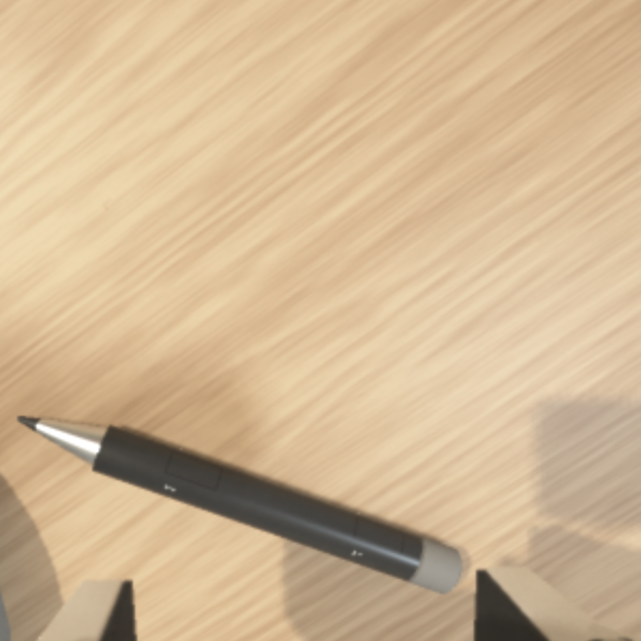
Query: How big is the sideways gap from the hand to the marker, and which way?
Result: 0.7 centimetres left.
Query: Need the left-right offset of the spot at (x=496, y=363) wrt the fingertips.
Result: 6.4 centimetres right.
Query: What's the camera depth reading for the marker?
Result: 16.8 centimetres.
